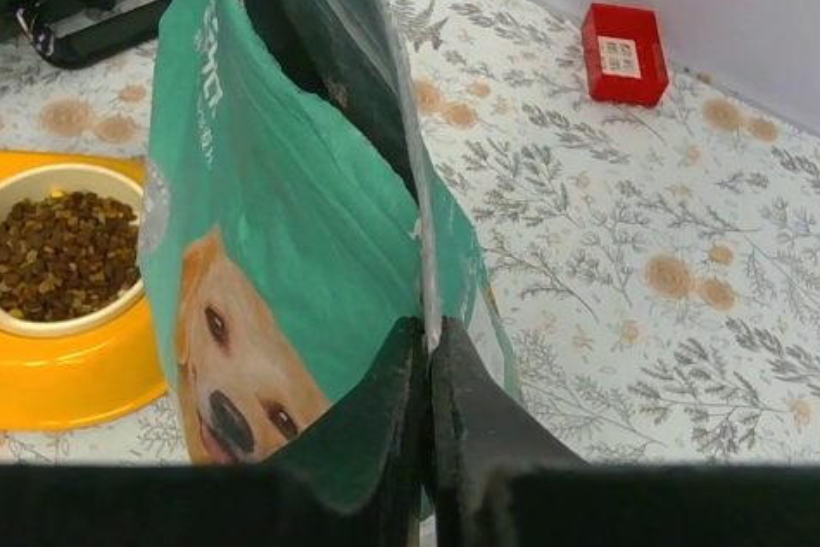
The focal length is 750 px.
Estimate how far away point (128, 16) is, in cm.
63.1
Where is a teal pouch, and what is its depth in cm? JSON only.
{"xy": [306, 228], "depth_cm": 17.0}
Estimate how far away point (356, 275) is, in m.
0.160
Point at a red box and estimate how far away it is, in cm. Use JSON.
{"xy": [622, 30], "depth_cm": 72.2}
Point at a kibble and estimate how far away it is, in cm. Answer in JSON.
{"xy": [57, 254], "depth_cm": 47.7}
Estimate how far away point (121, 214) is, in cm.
51.7
